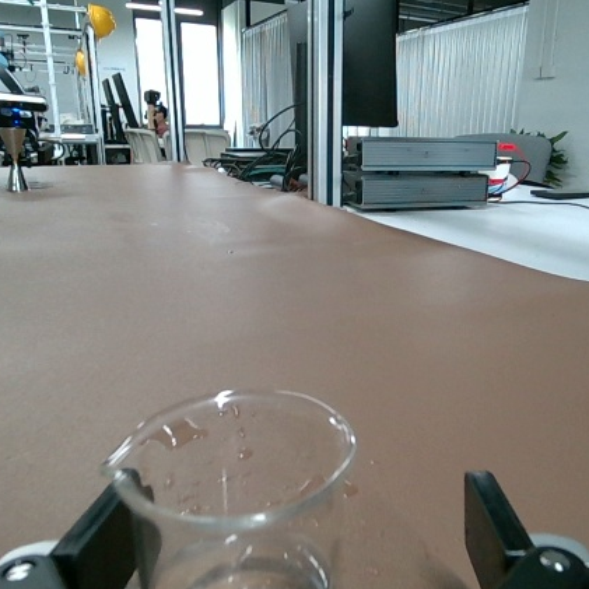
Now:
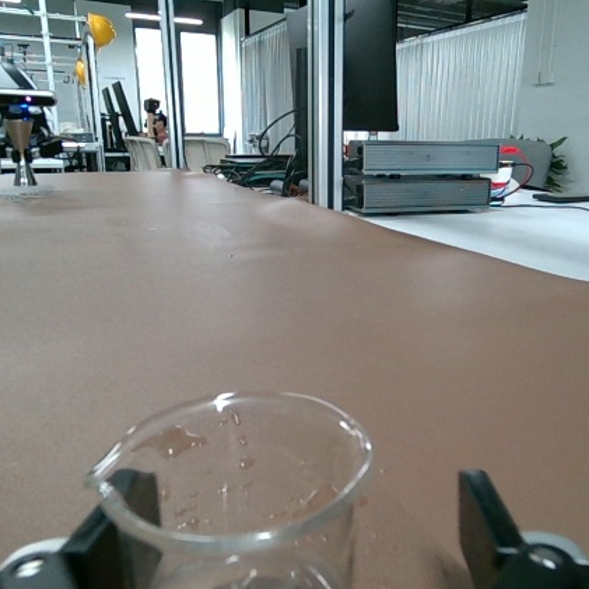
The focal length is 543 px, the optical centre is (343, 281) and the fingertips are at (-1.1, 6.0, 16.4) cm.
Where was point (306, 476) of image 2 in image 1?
[299, 467]
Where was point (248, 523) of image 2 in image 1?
[246, 509]
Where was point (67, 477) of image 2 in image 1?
[78, 466]
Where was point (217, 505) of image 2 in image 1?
[217, 493]
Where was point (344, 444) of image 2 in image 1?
[332, 437]
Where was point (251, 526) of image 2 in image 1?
[248, 510]
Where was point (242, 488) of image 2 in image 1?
[241, 478]
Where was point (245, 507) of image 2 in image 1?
[244, 495]
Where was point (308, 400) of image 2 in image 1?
[300, 398]
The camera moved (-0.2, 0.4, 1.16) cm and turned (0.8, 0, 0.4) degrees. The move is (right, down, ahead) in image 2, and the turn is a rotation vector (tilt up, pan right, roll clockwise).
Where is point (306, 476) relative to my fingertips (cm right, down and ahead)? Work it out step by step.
In image 1: (299, 467)
Lens distortion: small
Corrected for the turn = (299, 467) rotated by (-0.8, 0, -0.4) degrees = (300, 476)
Parallax in x = 300 - 306 = -6 px, too small to triangulate
Depth ≈ 17.7 cm
Right of the camera = (x - centre x) * depth / focal length = (306 - 343) * 17.7 / 543 = -1.2 cm
Down from the camera = (y - centre y) * depth / focal length = (476 - 281) * 17.7 / 543 = 6.4 cm
From the fingertips = (right, down, depth) - fingertips = (-1.2, 6.4, 17.7) - (-1.1, 6.0, 16.4) = (-0.1, 0.4, 1.3) cm
Between the fingers? maybe
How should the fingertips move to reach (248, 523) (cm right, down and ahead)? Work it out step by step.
In image 1: (246, 509)
Lens distortion: small
Corrected for the turn = (246, 509) rotated by (-0.8, 0, -0.4) degrees = (247, 519)
Parallax in y = 519 - 523 = -4 px, too small to triangulate
Depth ≈ 15.9 cm
Right of the camera = (x - centre x) * depth / focal length = (248 - 343) * 15.9 / 543 = -2.8 cm
Down from the camera = (y - centre y) * depth / focal length = (523 - 281) * 15.9 / 543 = 7.1 cm
From the fingertips = (right, down, depth) - fingertips = (-2.8, 7.1, 15.9) - (-1.1, 6.0, 16.4) = (-1.7, 1.1, -0.5) cm
Between the fingers? maybe
